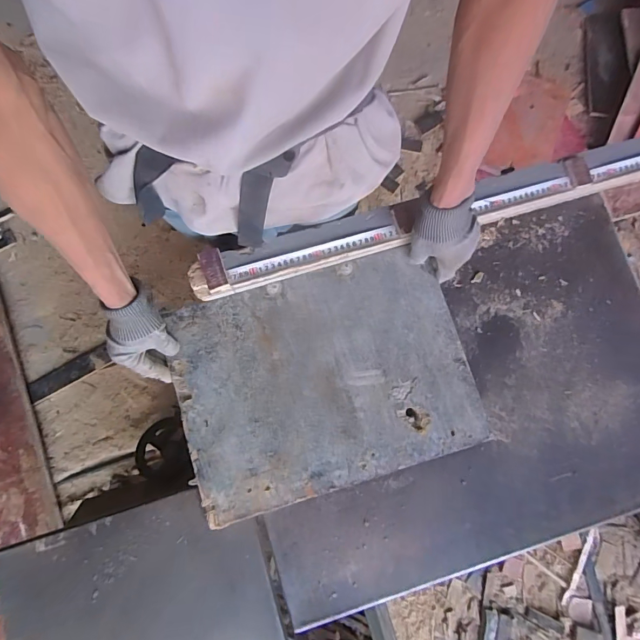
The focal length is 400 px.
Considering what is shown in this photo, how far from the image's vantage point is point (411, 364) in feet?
2.082

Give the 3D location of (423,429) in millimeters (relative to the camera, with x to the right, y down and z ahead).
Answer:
(158, 167, 619)

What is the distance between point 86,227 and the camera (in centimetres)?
41.8

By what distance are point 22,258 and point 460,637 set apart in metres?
1.668

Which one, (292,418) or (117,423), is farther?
(117,423)

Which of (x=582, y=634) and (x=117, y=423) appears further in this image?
(x=117, y=423)

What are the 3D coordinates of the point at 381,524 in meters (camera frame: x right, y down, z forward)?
(0.092, 0.310, 0.611)

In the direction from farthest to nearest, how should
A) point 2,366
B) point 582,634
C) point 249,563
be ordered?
1. point 2,366
2. point 582,634
3. point 249,563

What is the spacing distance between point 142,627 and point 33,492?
90.6 cm

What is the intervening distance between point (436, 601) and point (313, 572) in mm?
220

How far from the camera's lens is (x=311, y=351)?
63.0 cm

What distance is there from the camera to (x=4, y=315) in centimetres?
133.8

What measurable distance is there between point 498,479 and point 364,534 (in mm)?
227

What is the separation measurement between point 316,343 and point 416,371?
6.42 inches

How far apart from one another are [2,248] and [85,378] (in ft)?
1.879

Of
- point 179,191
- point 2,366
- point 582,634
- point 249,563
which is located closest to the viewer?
point 179,191

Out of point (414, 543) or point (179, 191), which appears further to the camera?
point (414, 543)

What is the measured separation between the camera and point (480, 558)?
61.4cm

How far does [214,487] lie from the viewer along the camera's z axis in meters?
0.583

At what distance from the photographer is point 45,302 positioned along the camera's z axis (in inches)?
54.64

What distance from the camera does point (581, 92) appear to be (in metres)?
1.563

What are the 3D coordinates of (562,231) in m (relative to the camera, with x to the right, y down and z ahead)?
(0.421, -0.153, 0.712)

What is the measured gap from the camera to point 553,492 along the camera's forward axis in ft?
2.100
